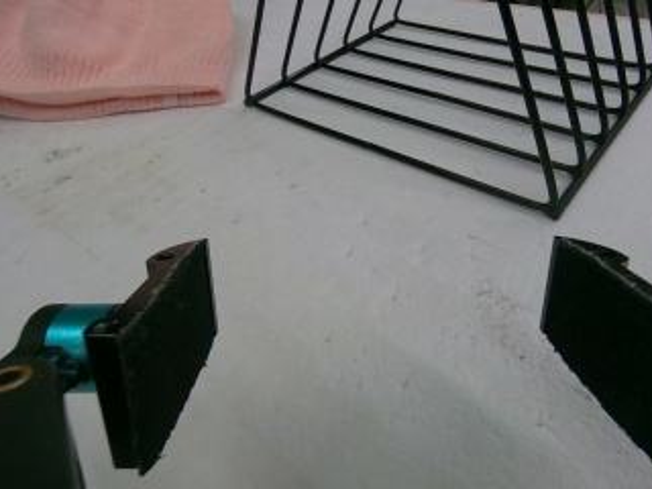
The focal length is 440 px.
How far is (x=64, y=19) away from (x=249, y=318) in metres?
0.31

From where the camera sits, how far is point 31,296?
175mm

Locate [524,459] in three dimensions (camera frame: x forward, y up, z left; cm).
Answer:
(11.4, -5.6, -5.2)

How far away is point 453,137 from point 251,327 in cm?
14.3

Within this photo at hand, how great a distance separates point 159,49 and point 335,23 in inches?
5.74

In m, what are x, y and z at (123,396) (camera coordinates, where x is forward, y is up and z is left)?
(0.064, -0.022, 0.029)

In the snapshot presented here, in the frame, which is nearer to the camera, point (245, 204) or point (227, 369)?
point (227, 369)

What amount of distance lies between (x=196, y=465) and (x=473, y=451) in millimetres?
76

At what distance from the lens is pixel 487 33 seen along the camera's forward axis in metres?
0.32

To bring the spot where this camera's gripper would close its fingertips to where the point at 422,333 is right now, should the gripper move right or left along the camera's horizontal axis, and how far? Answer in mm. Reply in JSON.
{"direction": "right", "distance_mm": 22}

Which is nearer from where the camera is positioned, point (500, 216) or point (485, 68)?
point (500, 216)

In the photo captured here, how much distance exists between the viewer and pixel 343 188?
205 millimetres

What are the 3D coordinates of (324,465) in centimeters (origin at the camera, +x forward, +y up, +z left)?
(11.8, -5.9, 0.0)

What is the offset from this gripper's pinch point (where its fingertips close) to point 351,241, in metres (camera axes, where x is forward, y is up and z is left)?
(0.067, 0.010, 0.000)

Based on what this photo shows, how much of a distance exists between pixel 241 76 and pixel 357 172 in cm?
14.8

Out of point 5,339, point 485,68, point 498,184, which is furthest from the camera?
point 485,68

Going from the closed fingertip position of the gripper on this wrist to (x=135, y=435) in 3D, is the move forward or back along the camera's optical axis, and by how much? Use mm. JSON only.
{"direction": "back", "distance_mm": 47}

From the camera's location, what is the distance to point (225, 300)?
16.4 cm

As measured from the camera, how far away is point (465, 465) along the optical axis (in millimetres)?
115

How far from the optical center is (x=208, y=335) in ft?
0.32

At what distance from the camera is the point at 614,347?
7.8 cm

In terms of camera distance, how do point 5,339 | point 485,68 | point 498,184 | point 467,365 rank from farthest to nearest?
point 485,68
point 498,184
point 5,339
point 467,365

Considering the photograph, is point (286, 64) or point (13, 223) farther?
point (286, 64)

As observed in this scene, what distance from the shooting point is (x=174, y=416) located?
7.8 cm

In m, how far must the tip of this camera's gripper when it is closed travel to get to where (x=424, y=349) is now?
0.04

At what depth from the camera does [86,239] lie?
197 mm

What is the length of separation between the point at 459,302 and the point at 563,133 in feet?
0.40
